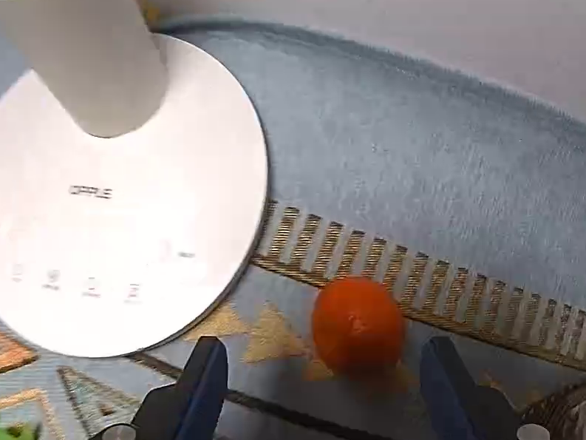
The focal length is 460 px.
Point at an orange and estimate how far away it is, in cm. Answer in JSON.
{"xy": [357, 324], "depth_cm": 16.1}
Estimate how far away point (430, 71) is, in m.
0.197
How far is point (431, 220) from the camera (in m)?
0.209
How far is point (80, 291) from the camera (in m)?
0.174
